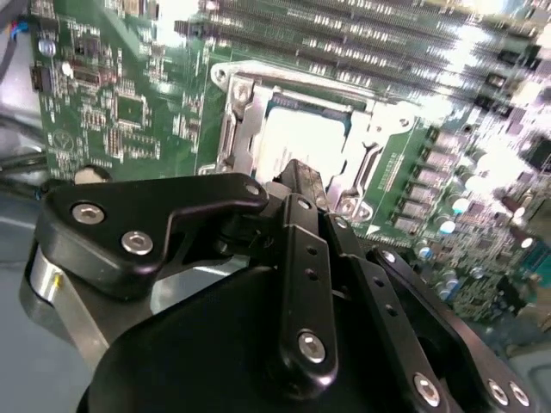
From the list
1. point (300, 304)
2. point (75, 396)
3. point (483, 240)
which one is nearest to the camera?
point (300, 304)

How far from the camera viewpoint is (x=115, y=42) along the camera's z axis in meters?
0.17

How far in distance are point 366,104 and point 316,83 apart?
0.089ft

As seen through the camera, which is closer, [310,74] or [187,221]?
[187,221]

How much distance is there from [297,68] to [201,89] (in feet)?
0.17

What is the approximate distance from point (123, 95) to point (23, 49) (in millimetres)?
65

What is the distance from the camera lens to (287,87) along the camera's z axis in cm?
16.7

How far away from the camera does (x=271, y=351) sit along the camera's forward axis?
64mm

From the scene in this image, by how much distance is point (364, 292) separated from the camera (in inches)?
3.54

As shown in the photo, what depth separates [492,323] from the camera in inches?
9.26

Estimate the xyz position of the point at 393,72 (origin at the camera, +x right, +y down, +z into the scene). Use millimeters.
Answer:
(56, -62, 160)

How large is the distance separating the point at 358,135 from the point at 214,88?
77 millimetres

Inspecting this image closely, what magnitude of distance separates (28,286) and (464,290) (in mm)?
237

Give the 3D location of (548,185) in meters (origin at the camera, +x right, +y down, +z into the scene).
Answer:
(0.149, -0.010, 0.183)

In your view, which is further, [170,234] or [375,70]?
[375,70]

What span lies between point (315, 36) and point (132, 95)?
0.10m

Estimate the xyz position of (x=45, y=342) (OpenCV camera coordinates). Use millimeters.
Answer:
(-111, 67, 163)

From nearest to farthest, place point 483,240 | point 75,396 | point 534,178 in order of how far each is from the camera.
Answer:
point 75,396 → point 534,178 → point 483,240

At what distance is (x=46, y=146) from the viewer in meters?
0.20

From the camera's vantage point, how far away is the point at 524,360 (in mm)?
178

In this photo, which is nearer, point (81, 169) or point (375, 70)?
point (375, 70)

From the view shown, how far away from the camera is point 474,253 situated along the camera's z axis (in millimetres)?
209

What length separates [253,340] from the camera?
0.07 metres
